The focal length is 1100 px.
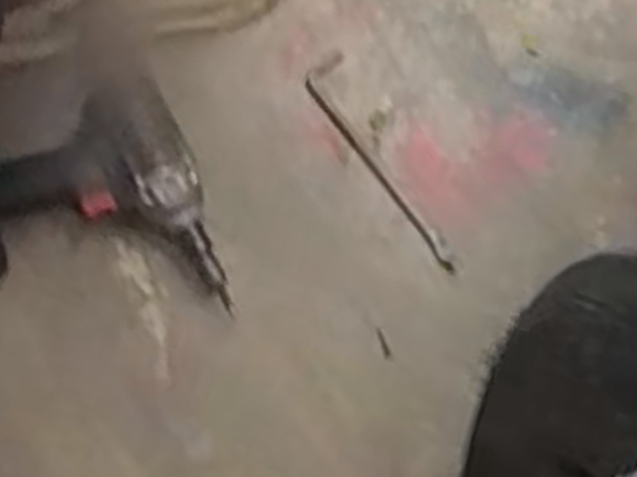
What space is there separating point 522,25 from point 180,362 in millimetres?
394

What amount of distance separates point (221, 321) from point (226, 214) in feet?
0.286

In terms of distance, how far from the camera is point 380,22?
2.994ft

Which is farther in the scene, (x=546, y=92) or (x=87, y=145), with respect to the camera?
(x=546, y=92)

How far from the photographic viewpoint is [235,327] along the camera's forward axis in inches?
33.85

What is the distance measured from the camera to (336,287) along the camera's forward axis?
2.867 feet

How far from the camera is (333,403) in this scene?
2.776 ft

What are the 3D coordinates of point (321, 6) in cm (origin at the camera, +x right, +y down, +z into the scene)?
(0.2, -19.2, 91.1)

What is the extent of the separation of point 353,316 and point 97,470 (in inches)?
9.13

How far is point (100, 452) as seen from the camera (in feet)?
2.719

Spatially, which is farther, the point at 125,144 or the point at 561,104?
the point at 561,104

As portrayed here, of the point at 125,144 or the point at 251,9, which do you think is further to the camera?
the point at 251,9

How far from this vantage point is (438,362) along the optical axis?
0.858 meters

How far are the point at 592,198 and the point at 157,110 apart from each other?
0.352 metres

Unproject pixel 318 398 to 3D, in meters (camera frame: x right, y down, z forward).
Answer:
(0.000, 0.124, 0.848)

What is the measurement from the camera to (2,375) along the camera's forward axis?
0.835 metres

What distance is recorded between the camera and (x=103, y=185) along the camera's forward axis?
32.23 inches

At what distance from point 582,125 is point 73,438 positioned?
1.562 feet

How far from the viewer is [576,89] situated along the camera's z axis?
912mm

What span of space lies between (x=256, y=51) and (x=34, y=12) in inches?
7.13

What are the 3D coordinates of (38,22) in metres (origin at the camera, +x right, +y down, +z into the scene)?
(-0.219, -0.170, 0.847)
